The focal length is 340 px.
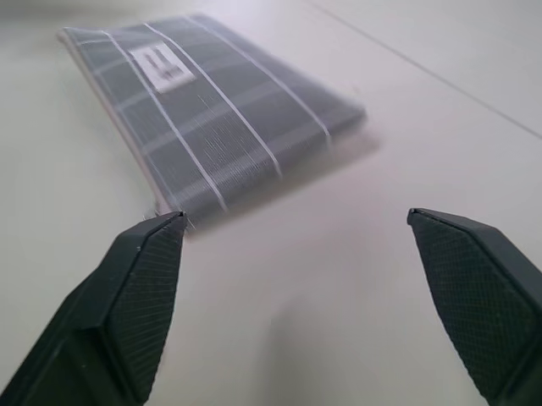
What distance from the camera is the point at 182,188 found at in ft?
0.529

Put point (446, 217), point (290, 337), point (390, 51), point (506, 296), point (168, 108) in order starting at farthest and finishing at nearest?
point (390, 51), point (168, 108), point (290, 337), point (446, 217), point (506, 296)

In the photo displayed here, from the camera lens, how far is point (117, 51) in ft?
0.792

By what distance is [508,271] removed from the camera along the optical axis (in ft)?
0.204

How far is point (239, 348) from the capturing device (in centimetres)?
12.3

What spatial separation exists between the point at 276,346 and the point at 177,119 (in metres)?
0.135

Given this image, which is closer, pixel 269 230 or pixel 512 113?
pixel 269 230

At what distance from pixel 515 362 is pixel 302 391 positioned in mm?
74

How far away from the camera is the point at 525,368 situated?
5.9 centimetres

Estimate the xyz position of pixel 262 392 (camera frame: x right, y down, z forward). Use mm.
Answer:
(-2, 66, 114)

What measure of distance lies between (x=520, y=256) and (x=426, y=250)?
0.027 m

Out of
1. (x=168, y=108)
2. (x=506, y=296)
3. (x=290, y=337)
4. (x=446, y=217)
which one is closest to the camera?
(x=506, y=296)

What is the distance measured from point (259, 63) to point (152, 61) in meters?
0.076

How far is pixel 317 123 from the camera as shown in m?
0.188

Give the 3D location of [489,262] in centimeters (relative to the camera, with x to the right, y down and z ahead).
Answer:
(4.4, 1.2, 6.6)

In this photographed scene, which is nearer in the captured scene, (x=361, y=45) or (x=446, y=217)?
(x=446, y=217)

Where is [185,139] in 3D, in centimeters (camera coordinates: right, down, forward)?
(-4.4, -3.5, 18.3)

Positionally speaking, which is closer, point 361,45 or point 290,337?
point 290,337

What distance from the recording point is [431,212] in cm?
9.2

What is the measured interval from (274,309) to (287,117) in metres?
0.109

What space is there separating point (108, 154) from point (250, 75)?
0.102 meters

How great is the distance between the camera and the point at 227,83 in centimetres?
21.4

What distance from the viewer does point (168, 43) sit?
0.820 feet
